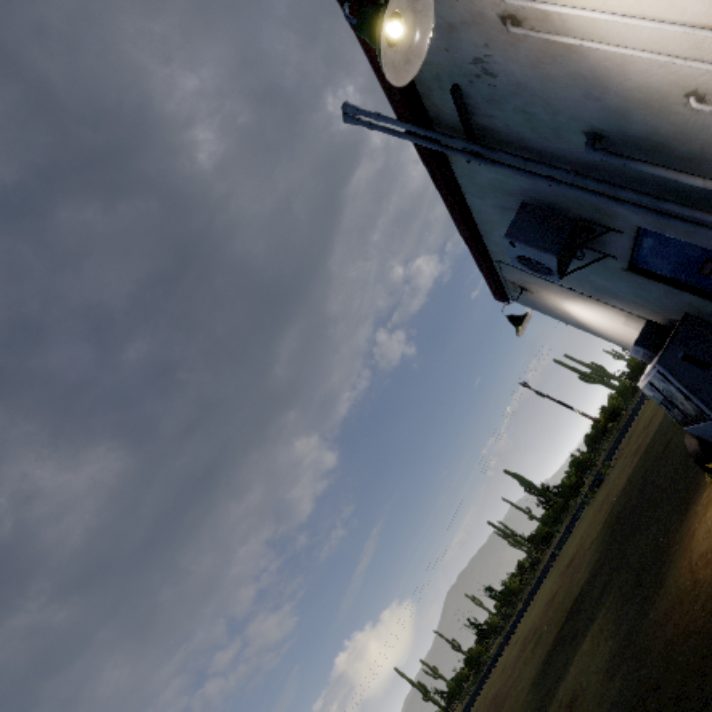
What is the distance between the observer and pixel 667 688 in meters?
5.51

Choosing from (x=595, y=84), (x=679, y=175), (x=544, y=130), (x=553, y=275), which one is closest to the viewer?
(x=595, y=84)

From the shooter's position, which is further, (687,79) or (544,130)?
(544,130)

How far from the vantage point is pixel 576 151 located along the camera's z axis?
384cm

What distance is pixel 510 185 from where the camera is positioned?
4.93m

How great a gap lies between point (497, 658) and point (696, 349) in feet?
104

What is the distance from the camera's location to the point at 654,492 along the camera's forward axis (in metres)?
12.8

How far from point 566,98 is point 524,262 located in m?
2.22

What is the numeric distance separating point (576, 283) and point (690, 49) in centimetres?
435

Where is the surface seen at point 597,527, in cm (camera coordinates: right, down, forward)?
(955, 685, 1996)

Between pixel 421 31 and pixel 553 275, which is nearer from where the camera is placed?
pixel 421 31

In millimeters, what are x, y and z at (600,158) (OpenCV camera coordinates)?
(1614, -1288, 3496)

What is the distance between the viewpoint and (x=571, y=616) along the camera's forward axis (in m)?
15.1

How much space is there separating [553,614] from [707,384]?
16.9 m

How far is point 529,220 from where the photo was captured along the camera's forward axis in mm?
4934

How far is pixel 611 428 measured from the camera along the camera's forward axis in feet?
129

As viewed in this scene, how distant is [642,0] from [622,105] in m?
0.76

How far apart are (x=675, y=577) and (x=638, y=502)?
7.95m

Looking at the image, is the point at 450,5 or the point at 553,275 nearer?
the point at 450,5

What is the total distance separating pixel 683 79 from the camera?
8.92ft

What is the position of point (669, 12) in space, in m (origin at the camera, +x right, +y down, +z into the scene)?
(1.40, -1.52, 2.41)

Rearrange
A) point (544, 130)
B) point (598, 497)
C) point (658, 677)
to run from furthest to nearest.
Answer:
point (598, 497) → point (658, 677) → point (544, 130)

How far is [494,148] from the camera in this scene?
4.22 m
